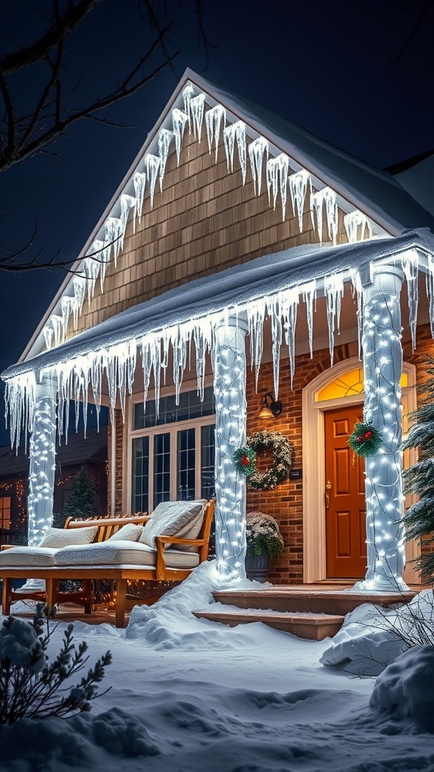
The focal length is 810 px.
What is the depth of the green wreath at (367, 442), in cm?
665.6
